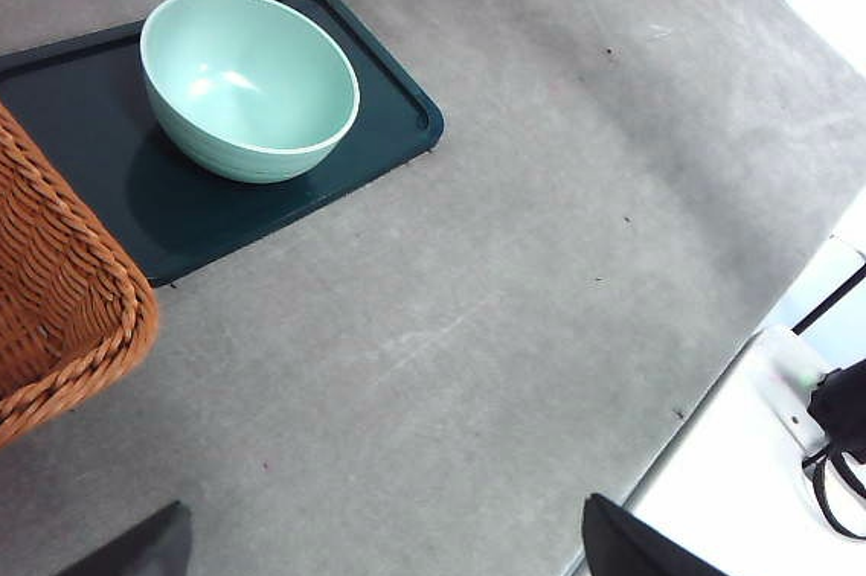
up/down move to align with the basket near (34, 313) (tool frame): Down: 0.026 meters.
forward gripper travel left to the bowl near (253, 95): 0.367 meters.
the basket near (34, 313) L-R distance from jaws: Left: 0.168 meters.
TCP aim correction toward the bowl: Left: 0.088 meters and up: 0.069 meters.
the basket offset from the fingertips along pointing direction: 0.207 meters.
